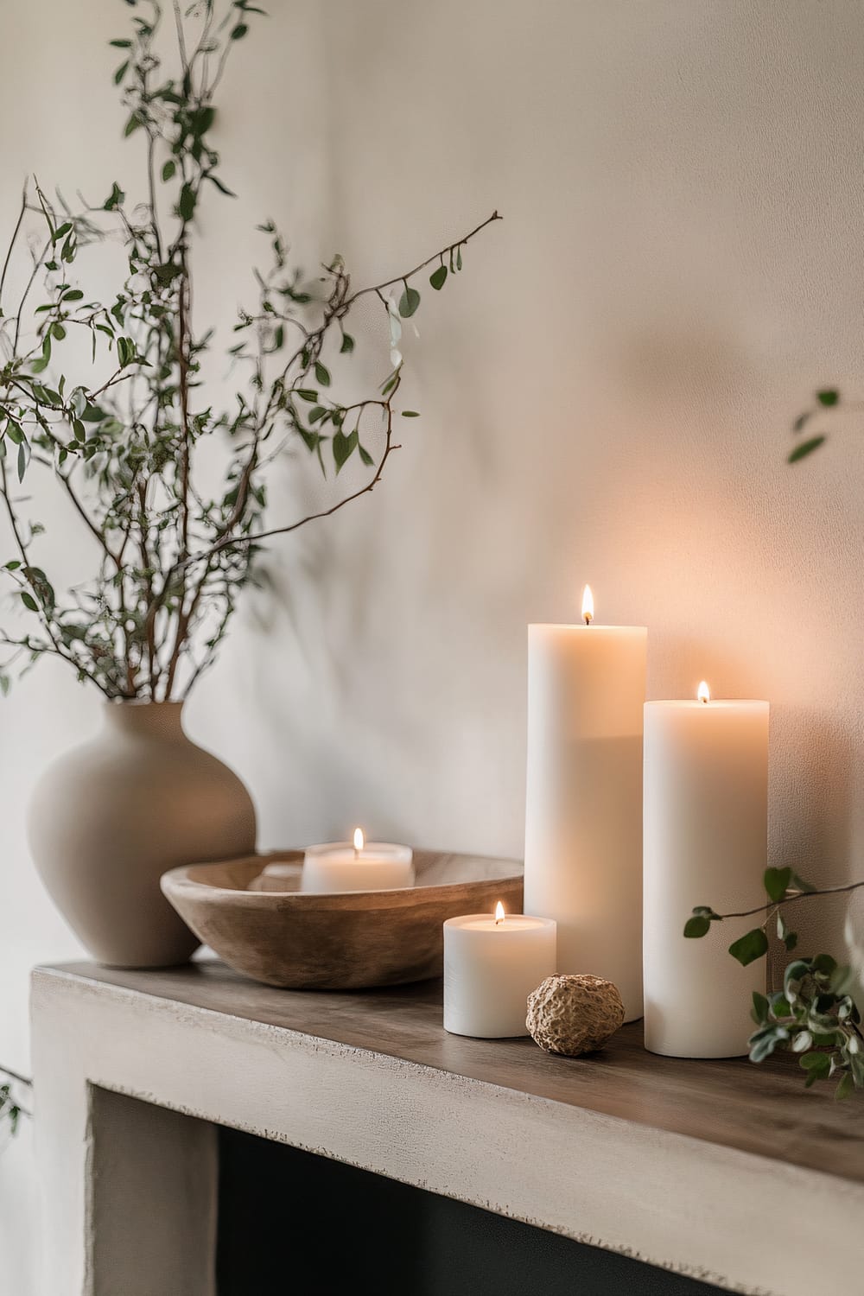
Would the white pillar candle @ (587,793) make it through a 0.4 ft-wide passage?
yes
Tell me the width of the beige ceramic vase in the real world. (in feet) Tell me briefly.
Roughly 0.6 ft.
The short white pillar candle @ (493,971) less wide than 0.1 ft?
no
Tell me if the textured stone would slide into a 0.1 ft opening without touching the sides.
no
